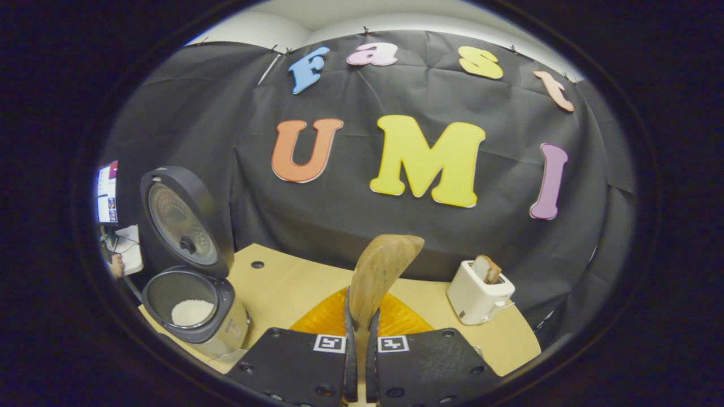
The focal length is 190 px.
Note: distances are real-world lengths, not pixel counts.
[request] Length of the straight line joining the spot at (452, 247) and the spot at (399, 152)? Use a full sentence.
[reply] The distance of the spot at (452, 247) from the spot at (399, 152) is about 39.6 cm.
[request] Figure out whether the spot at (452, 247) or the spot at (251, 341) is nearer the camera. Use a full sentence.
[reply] Comparing the spot at (251, 341) with the spot at (452, 247), the nearer to the camera is the spot at (251, 341).
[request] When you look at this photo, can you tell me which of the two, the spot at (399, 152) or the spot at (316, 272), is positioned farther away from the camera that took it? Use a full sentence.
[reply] Of the spot at (399, 152) and the spot at (316, 272), the more distant from the viewpoint is the spot at (316, 272).
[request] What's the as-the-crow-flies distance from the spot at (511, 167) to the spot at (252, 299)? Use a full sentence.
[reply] The real-world distance between the spot at (511, 167) and the spot at (252, 299) is approximately 93.4 cm.
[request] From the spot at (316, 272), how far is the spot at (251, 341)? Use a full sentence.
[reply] The vector from the spot at (316, 272) to the spot at (251, 341) has a length of 39.9 cm.
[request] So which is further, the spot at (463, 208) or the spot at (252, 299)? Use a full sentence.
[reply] When the spot at (463, 208) and the spot at (252, 299) are compared by camera distance, the farther is the spot at (463, 208).
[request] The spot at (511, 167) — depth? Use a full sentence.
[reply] The camera depth at the spot at (511, 167) is 42.9 cm.
